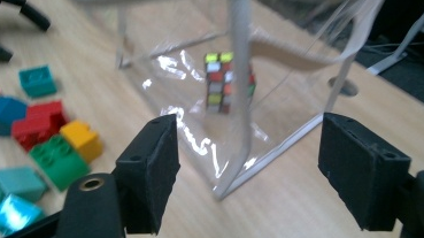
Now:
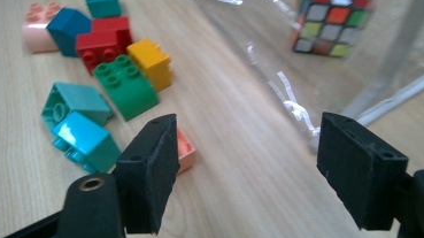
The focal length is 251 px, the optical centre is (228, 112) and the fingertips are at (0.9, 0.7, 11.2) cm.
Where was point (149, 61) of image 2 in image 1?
[80, 140]
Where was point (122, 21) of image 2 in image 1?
[55, 104]
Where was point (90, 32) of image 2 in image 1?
[25, 118]
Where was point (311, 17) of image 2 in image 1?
[213, 90]
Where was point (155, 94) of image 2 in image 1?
[86, 165]
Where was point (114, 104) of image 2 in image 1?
[49, 178]
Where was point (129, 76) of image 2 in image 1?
[62, 154]
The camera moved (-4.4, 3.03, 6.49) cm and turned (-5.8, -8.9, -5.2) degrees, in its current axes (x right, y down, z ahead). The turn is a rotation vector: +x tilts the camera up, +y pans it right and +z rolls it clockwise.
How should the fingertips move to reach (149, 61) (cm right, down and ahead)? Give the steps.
Same point in image 1: (80, 140)
Lens distortion: small
Without the rotation = (80, 140) rotated by (5.8, 8.9, 5.2) degrees = (128, 103)
Disparity in y = 103 - 61 = 42 px
Pixels from centre = 103 - 112 = -9 px
Depth = (focal length × move down - pixels from centre × move ahead) / disparity = (251 × 3.03 - (-9) × 6.49) / 42 = (760.53 - (-58.41)) / 42 = 818.94 / 42 = 19.5 cm
Right of the camera = (x - centre x) × depth / focal length = (149 - 228) × 19.5 / 251 = -6.1 cm
Down from the camera = (y - centre y) × depth / focal length = (61 - 112) × 19.5 / 251 = -4.0 cm
From the fingertips = (right, down, depth) - fingertips = (-6.1, -4.0, 19.5) - (0.9, 0.7, 11.2) = (-7.0, -4.7, 8.3) cm
Between the fingers? no
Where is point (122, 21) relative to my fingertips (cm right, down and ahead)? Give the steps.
Same point in image 1: (55, 104)
Lens distortion: small
Without the rotation = (55, 104) rotated by (5.8, 8.9, 5.2) degrees = (108, 67)
Disparity in y = 67 - 21 = 46 px
Pixels from centre = 67 - 112 = -45 px
Depth = (focal length × move down - pixels from centre × move ahead) / disparity = (251 × 3.03 - (-45) × 6.49) / 46 = (760.53 - (-292.05)) / 46 = 1052.58 / 46 = 22.9 cm
Right of the camera ≈ -9.7 cm
Down from the camera ≈ -8.4 cm
From the fingertips = (right, down, depth) - fingertips = (-9.7, -8.4, 22.9) - (0.9, 0.7, 11.2) = (-10.6, -9.1, 11.7) cm
Between the fingers? no
